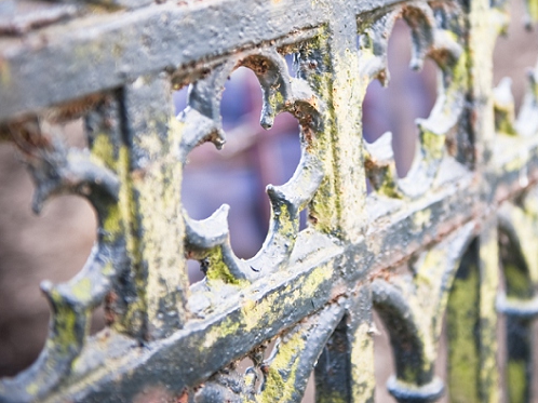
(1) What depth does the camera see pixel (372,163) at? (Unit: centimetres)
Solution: 58.3
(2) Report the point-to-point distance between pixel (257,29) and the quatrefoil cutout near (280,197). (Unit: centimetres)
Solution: 8.2
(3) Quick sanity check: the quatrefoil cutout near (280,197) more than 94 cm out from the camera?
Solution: No
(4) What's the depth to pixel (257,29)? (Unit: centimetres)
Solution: 51.5
